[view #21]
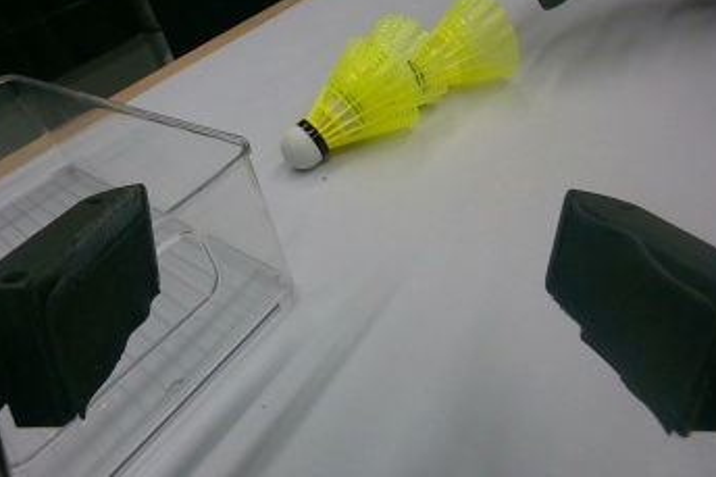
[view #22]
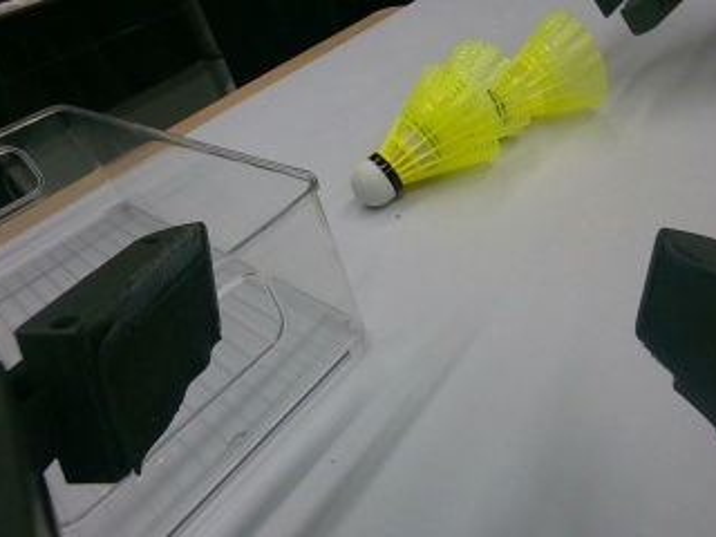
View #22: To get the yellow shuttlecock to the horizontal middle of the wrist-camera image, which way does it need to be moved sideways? left
